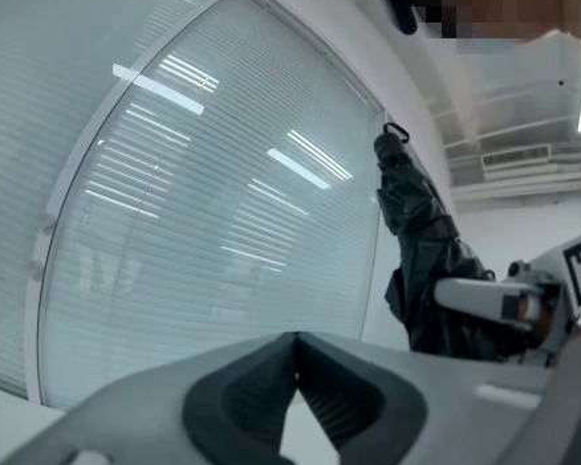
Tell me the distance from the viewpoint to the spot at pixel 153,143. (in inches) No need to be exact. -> Maybe 21 inches.
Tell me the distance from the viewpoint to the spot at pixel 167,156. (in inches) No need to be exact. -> Maybe 23 inches.
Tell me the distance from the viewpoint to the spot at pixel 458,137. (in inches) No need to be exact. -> Maybe 113 inches.
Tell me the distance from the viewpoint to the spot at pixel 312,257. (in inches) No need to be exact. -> Maybe 37 inches.
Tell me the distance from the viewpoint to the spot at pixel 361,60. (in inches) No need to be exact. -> Maybe 55 inches.
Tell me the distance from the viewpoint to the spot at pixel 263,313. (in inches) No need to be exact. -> Maybe 30 inches.
